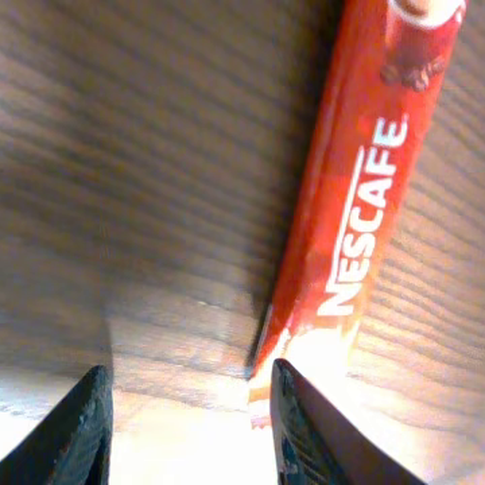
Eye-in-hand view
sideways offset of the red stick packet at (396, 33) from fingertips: Right: 4.1 cm
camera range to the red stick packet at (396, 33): 8.3 cm
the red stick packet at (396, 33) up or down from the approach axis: Up
